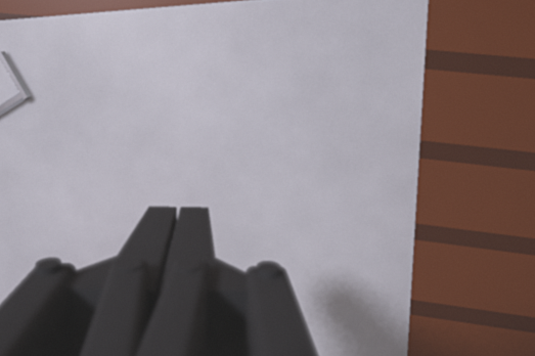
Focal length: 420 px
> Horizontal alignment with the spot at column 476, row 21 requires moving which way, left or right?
Right
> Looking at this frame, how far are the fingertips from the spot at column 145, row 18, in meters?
Approx. 0.138 meters
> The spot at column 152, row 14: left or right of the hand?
Left
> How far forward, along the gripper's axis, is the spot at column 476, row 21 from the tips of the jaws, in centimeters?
Approx. 9.7 centimeters
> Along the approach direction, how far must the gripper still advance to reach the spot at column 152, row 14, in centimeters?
Approx. 11.6 centimeters
